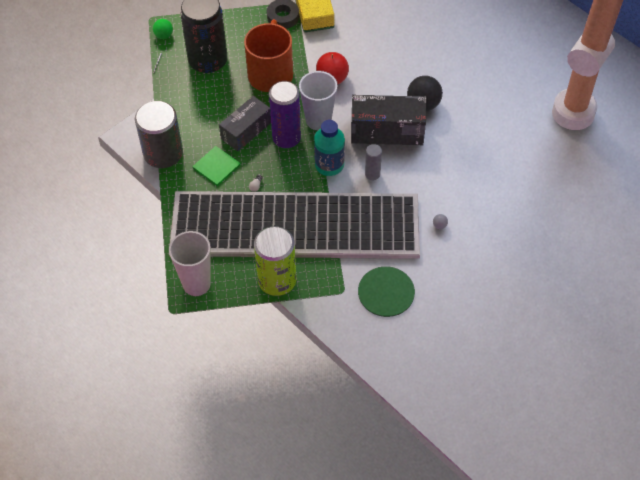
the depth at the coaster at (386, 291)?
Approximately 6.2 ft.
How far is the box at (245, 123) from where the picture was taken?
The camera is 6.7 ft from the box at (245, 123).
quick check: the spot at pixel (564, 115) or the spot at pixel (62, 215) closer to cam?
I'd say the spot at pixel (564, 115).
